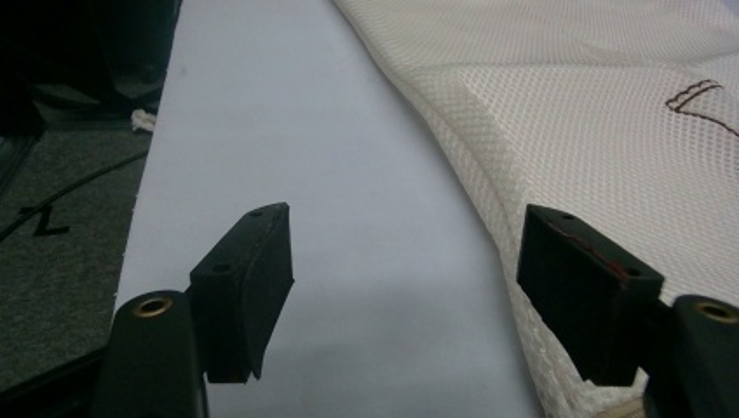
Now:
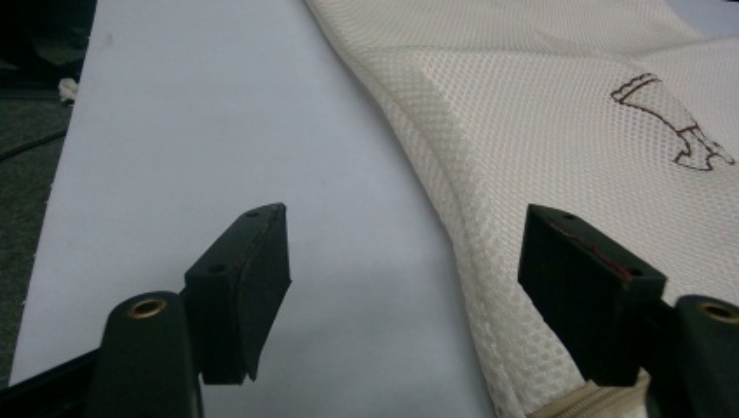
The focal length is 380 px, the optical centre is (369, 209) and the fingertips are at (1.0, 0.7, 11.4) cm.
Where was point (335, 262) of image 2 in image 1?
[381, 268]
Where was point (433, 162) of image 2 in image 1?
[478, 173]
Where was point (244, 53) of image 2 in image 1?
[298, 77]
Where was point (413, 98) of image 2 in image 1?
[458, 112]
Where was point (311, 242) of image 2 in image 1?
[358, 250]
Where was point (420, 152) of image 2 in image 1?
[466, 163]
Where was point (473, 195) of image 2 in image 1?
[519, 203]
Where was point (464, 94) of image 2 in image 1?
[508, 107]
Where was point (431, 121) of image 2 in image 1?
[475, 133]
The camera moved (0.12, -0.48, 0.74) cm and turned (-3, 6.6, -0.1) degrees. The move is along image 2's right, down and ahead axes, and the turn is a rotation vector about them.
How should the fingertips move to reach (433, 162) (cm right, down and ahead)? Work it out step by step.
Match in image 1: (478, 173)
Lens distortion: small
Without the rotation = (478, 173) rotated by (3, -6.6, 0.1) degrees = (433, 154)
Disparity in y = 154 - 162 = -8 px, too small to triangulate
Depth: about 17.4 cm
Right of the camera = (x - centre x) * depth / focal length = (433 - 369) * 17.4 / 380 = 2.9 cm
Down from the camera = (y - centre y) * depth / focal length = (162 - 209) * 17.4 / 380 = -2.2 cm
Offset = (right, down, depth) - fingertips = (2.9, -2.2, 17.4) - (1.0, 0.7, 11.4) = (1.9, -2.9, 6.0) cm
If I closed now, would that point be between the fingertips? no
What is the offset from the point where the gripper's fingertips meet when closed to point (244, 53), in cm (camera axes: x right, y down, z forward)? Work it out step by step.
Match in image 1: (298, 77)
Lens distortion: small
Without the rotation = (298, 77) rotated by (3, -6.6, 0.1) degrees = (250, 50)
Disparity in x = 250 - 244 = 6 px, too small to triangulate
Depth: about 21.4 cm
Right of the camera = (x - centre x) * depth / focal length = (244 - 369) * 21.4 / 380 = -7.0 cm
Down from the camera = (y - centre y) * depth / focal length = (53 - 209) * 21.4 / 380 = -8.8 cm
Offset = (right, down, depth) - fingertips = (-7.0, -8.8, 21.4) - (1.0, 0.7, 11.4) = (-8.0, -9.5, 10.0) cm
If I closed now, would that point be between the fingertips? no
